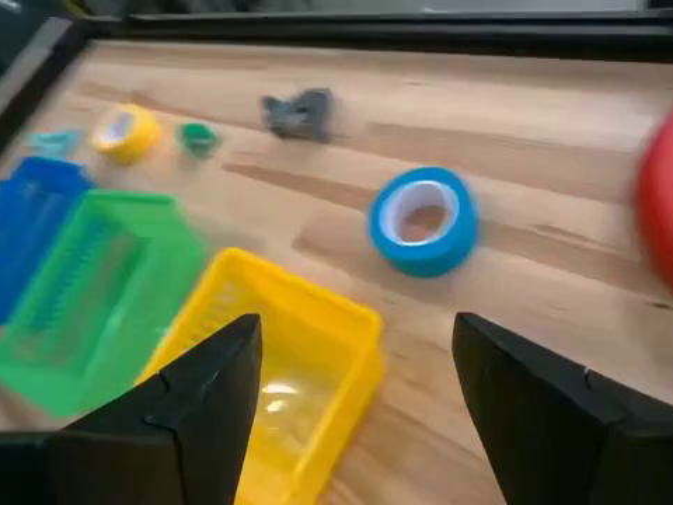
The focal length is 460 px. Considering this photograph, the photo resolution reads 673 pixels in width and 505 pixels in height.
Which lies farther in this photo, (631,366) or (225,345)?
(631,366)

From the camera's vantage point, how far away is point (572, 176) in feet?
0.850

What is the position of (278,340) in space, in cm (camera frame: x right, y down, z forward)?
(-3.7, 5.5, 28.6)

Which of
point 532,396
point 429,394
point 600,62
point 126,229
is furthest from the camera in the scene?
point 126,229

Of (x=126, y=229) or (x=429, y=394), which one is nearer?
(x=429, y=394)

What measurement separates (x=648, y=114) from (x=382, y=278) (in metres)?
0.174

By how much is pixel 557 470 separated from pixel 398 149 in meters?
0.271

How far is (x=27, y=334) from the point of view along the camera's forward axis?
0.326 meters

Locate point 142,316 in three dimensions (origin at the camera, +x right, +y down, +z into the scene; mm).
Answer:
(-129, 42, 294)

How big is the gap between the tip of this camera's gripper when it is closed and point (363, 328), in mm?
122

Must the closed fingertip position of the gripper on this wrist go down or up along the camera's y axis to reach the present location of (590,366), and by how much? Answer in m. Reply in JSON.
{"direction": "down", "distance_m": 0.034}

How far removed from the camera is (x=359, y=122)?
34.5 centimetres

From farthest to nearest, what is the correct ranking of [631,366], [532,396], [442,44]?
[442,44] → [631,366] → [532,396]

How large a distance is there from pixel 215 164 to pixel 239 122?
0.151 ft

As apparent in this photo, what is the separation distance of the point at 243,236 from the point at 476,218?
17.2 centimetres

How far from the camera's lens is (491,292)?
0.813 feet

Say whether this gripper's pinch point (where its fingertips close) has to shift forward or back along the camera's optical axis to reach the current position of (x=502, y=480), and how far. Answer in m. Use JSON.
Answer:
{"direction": "back", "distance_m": 0.024}

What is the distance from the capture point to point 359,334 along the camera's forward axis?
0.237 meters

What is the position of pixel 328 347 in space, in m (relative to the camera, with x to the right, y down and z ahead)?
(-0.005, 0.056, 0.266)

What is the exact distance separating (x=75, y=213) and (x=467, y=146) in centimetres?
29.9

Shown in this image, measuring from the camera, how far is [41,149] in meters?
0.554

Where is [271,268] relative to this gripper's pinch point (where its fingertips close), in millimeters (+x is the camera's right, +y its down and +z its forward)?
(-43, -10, 141)

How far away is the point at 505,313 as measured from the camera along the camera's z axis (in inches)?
9.46

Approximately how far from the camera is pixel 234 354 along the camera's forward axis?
0.082m

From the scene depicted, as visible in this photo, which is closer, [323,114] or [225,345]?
[225,345]

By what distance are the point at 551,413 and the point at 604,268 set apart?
0.191 m

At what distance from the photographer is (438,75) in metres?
0.334
